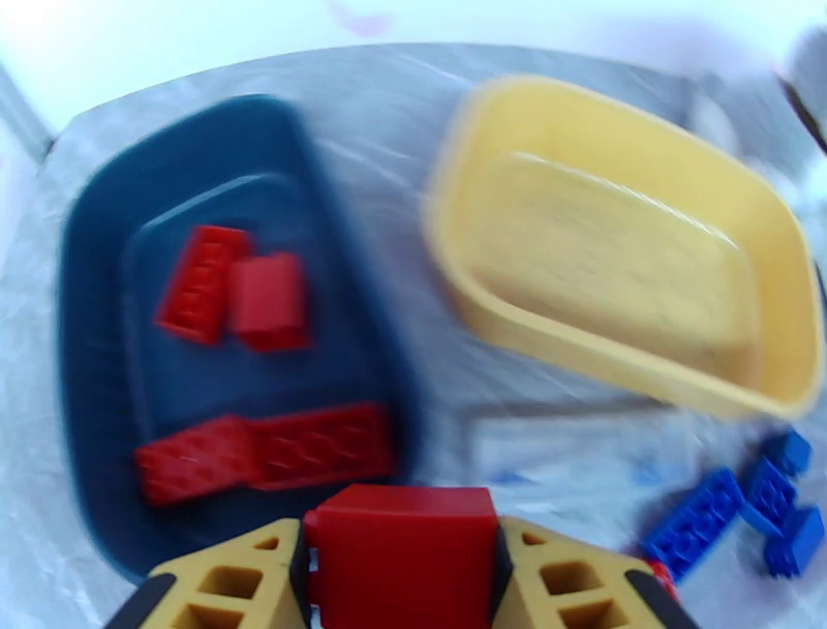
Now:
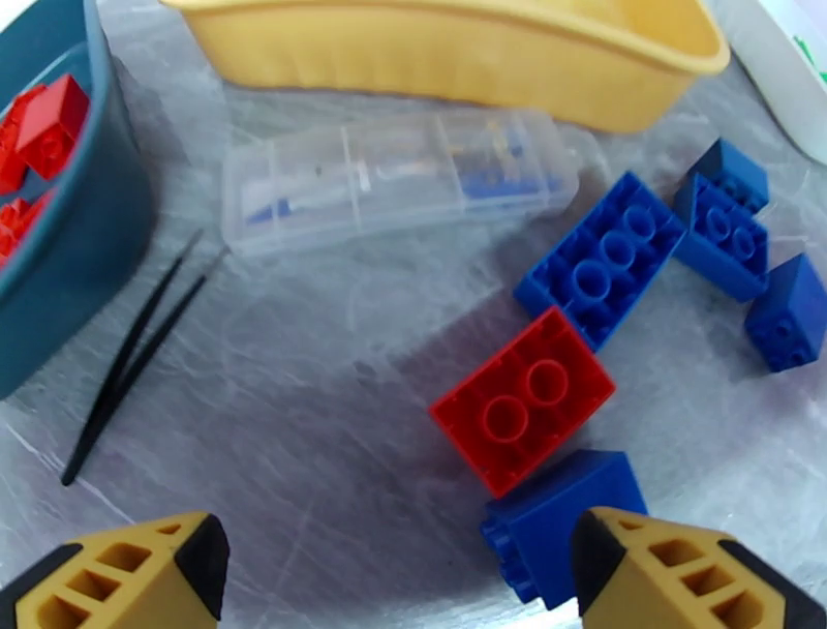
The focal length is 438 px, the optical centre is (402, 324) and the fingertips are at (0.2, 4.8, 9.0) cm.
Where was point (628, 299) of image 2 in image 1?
[701, 549]
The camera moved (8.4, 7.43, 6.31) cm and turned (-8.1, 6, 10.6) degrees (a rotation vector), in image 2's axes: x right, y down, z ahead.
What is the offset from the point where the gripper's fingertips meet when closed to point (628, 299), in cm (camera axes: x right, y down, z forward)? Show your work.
Match in image 1: (701, 549)
Lens distortion: too large to triangulate
Depth by eye: about 12.5 cm
Right of the camera: about 7.2 cm
Down from the camera: about -0.8 cm
From the fingertips = (right, down, depth) - fingertips = (7.2, -0.8, 12.5) - (0.2, 4.8, 9.0) = (7.0, -5.6, 3.5) cm
Between the fingers? no
